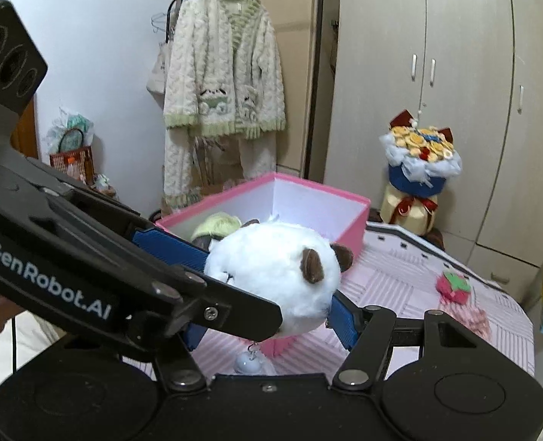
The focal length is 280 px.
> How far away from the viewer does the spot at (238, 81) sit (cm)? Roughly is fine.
~109 cm
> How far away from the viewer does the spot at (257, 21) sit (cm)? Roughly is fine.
~103 cm
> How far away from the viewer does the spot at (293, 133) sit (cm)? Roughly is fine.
~136 cm
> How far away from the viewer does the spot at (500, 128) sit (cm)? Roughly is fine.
~74 cm
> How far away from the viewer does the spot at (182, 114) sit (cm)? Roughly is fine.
~96 cm
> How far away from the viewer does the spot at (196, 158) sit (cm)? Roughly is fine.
~165 cm
